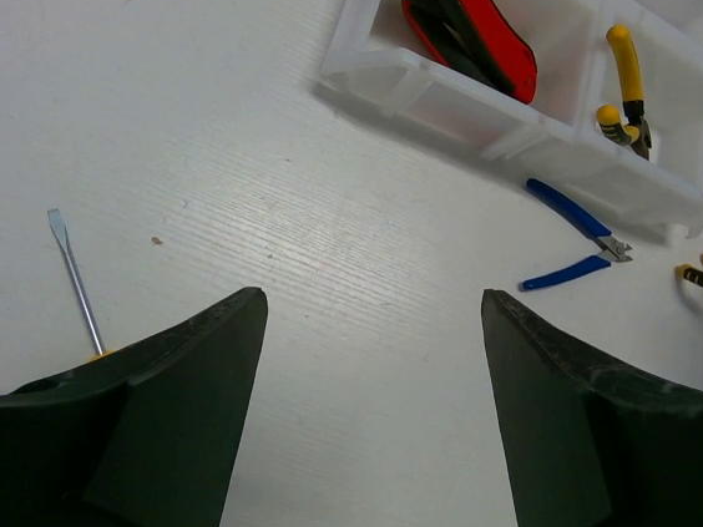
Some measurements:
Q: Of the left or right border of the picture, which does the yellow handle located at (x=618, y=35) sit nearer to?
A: right
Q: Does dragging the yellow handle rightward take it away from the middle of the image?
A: yes
